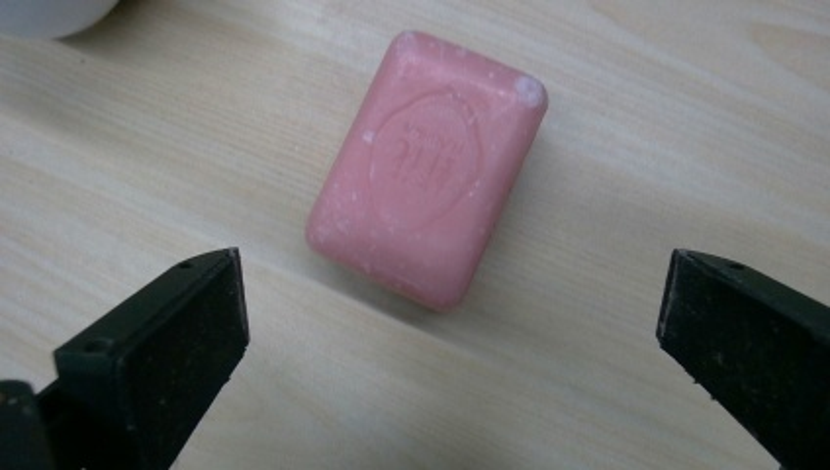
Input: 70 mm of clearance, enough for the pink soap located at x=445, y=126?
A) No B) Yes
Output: B) Yes
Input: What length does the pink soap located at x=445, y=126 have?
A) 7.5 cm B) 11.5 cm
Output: A) 7.5 cm
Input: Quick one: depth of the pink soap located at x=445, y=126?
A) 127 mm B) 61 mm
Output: A) 127 mm
